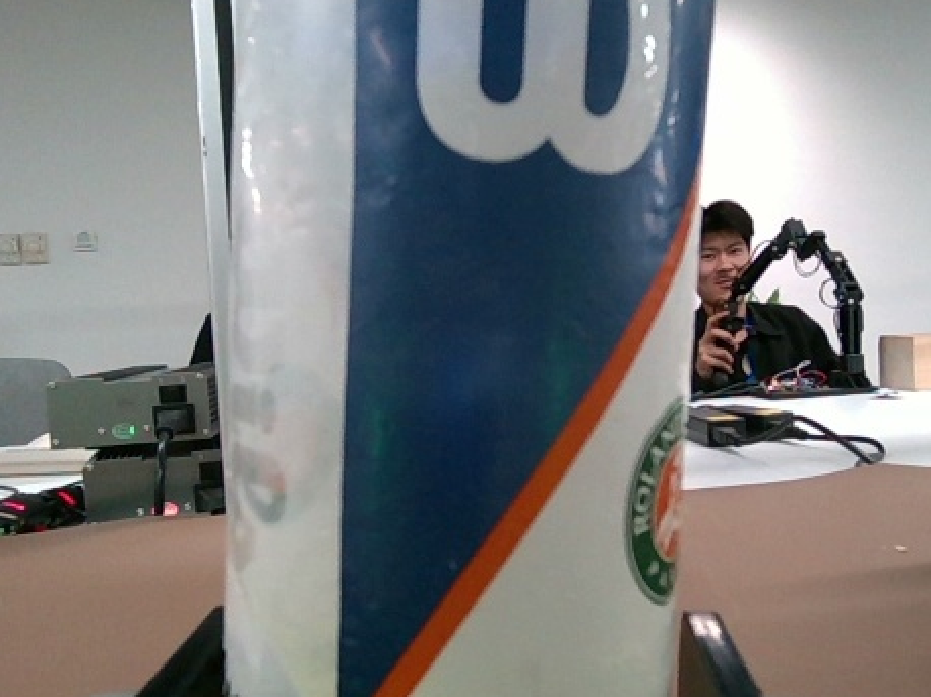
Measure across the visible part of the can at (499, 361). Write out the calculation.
True size ≈ 6.4 cm
Edge pixels: (218, 361), (688, 361)
Size in pixels = 688 - 218 = 470 px
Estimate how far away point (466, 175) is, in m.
0.090
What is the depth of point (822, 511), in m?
0.536
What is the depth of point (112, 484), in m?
0.600
